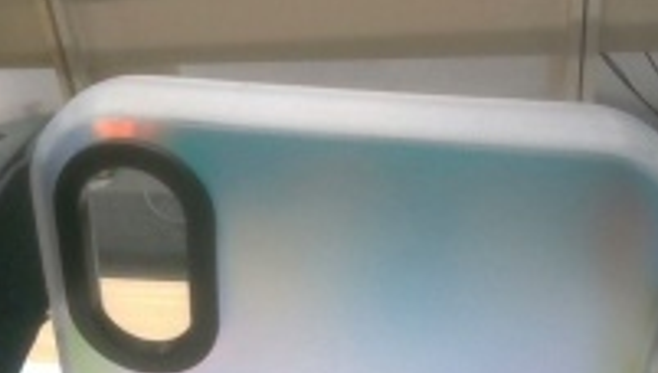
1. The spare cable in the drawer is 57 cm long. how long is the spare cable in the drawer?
57 cm
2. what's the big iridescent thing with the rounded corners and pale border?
a phone case
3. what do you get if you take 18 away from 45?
Taking 18 away from 45 leaves 27.
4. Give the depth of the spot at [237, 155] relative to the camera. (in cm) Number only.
6.8
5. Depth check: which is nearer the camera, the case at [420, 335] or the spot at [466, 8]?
case at [420, 335]
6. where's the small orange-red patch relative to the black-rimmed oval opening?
It's just above the black-rimmed oval opening.
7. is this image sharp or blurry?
It's blurry, with soft edges and little fine detail.
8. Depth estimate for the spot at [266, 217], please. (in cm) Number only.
7.1
